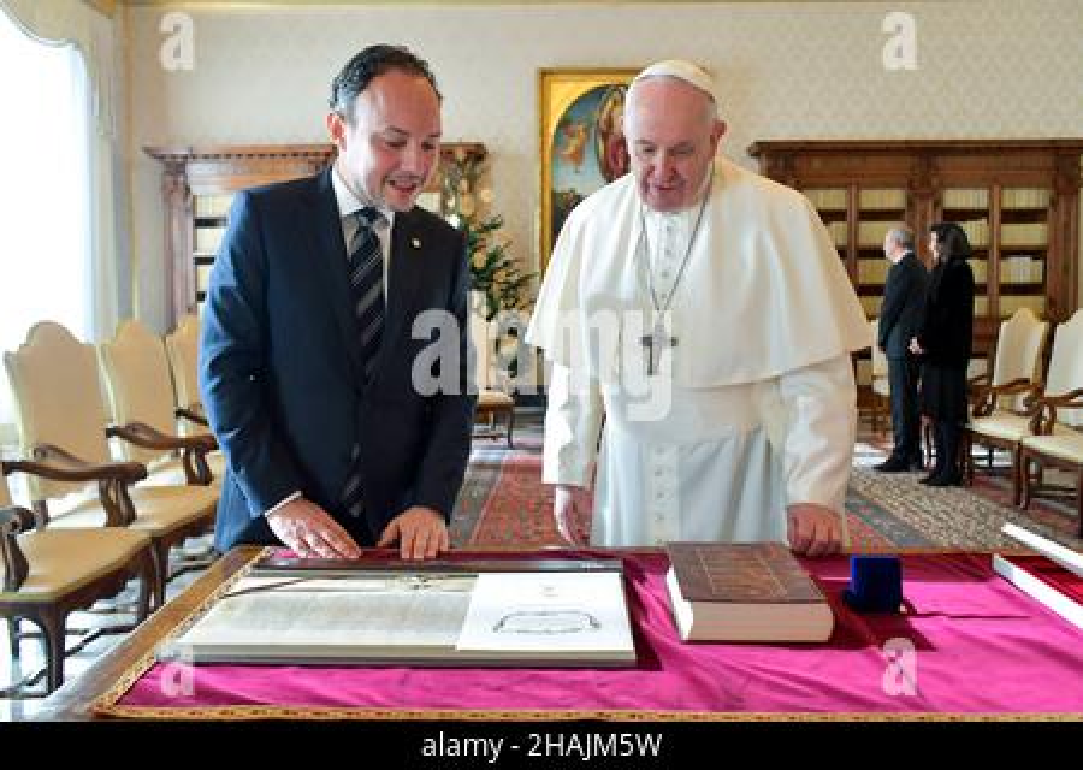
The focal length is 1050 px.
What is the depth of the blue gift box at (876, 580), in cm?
150.7
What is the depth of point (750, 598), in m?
1.360
